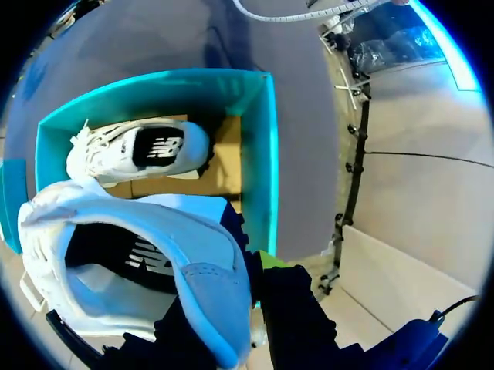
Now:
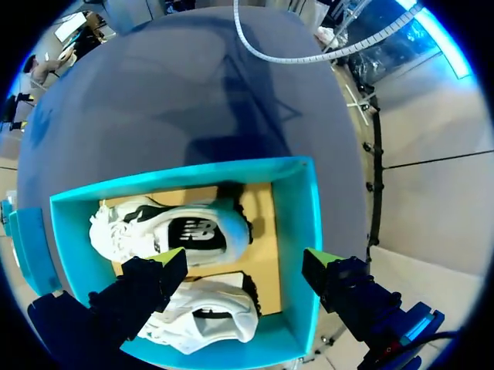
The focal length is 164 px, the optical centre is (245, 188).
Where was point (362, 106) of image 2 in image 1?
[353, 91]
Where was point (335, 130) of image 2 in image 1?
[311, 86]
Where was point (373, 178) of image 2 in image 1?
[353, 160]
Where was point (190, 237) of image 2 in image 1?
[156, 155]
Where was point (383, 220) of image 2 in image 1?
[359, 202]
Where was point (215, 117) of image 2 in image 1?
[199, 60]
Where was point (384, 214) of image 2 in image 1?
[360, 196]
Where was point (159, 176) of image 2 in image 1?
[140, 78]
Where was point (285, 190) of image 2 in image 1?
[250, 115]
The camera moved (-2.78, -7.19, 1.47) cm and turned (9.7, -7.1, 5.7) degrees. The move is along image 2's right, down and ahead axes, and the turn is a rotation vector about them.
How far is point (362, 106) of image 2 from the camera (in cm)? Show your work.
In image 1: (353, 91)
Lens distortion: too large to triangulate
Depth ≈ 120.7 cm
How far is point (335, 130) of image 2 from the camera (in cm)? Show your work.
In image 1: (311, 86)
Lens distortion: too large to triangulate
Depth ≈ 30.6 cm
